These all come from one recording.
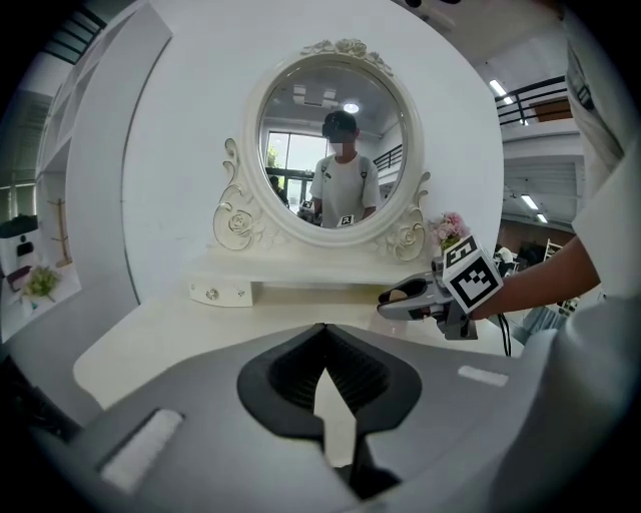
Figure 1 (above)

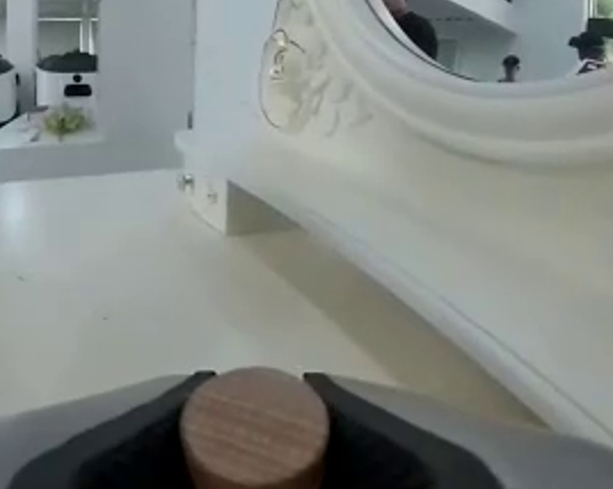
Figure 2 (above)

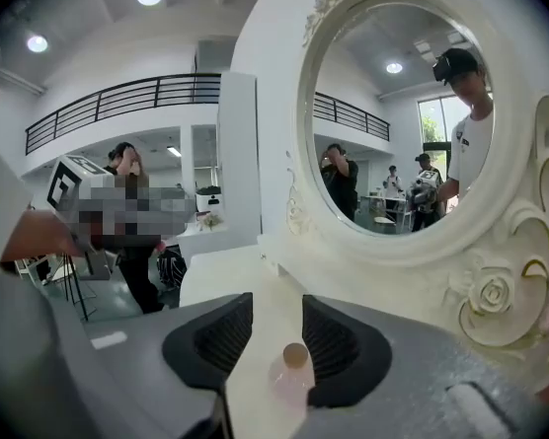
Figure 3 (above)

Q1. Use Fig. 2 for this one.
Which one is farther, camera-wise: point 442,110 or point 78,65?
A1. Farther: point 78,65

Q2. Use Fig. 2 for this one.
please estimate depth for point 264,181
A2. About 10.9 inches.

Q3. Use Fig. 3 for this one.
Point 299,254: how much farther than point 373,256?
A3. Around 8.2 inches, I think.

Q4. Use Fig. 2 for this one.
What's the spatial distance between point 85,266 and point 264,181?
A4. Just about 7.5 inches.

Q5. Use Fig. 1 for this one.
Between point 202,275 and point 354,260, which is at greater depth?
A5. Farther: point 354,260

